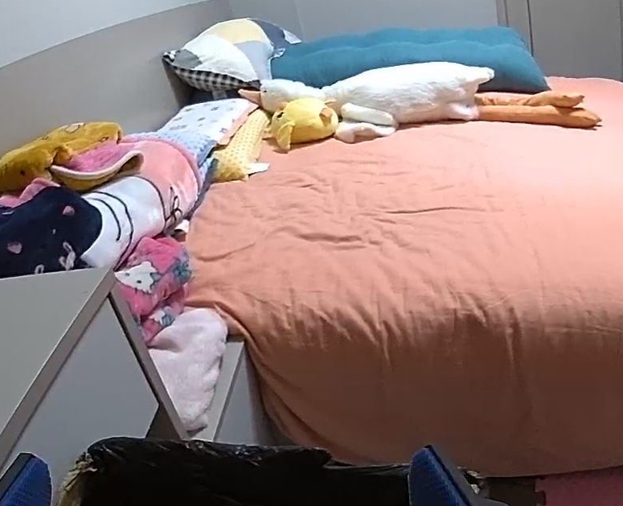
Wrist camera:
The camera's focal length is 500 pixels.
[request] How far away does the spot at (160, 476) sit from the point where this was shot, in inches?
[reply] 13.4 in.
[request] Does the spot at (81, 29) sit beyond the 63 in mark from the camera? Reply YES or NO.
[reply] NO.
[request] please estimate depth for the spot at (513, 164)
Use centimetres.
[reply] 116.5 cm.
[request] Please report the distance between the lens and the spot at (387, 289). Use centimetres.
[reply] 83.4 cm.
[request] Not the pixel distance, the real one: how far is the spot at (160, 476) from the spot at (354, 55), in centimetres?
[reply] 170.8 cm.
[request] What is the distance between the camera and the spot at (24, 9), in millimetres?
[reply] 937 mm.
